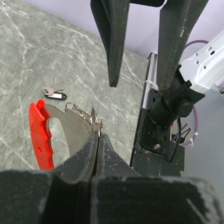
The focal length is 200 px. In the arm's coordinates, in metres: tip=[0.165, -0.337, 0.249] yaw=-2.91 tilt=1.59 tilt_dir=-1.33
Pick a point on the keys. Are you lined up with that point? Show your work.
Keys: at (54, 94)
Where the gripper would land if it went straight down: (56, 214)
Offset right in the picture ≈ -0.049 m
Offset up in the picture ≈ 0.239 m
Picture right, in the arm's axes = (cos(yaw), sin(yaw)) = (cos(-2.91), sin(-2.91)) = (-0.973, -0.230)
Picture up, in the arm's axes = (-sin(yaw), cos(yaw)) = (0.230, -0.973)
Move = offset right * picture right + offset up * picture up = -0.049 * (-0.973, -0.230) + 0.239 * (0.230, -0.973) = (0.103, -0.221) m
Goal = tip + move = (0.165, -0.337) + (0.103, -0.221) = (0.268, -0.558) m
Distance to move = sqrt(0.103^2 + (-0.221)^2) = 0.244 m
Lined up (within 0.02 m)? 0.244 >= 0.02, so no
